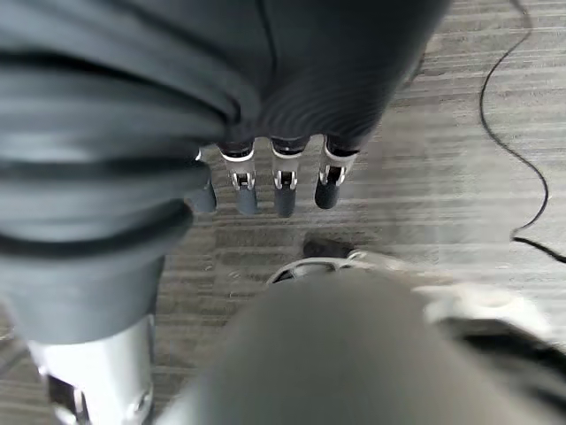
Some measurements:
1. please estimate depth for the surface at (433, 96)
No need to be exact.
0.61 metres
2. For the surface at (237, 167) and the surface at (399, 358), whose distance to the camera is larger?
the surface at (237, 167)
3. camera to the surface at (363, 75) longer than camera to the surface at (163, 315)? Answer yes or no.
no
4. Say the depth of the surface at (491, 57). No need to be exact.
0.60 metres
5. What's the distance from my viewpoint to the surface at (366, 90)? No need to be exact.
0.07 metres
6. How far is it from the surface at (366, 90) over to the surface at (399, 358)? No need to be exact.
0.08 metres
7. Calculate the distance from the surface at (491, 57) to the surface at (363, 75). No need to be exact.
0.78 metres
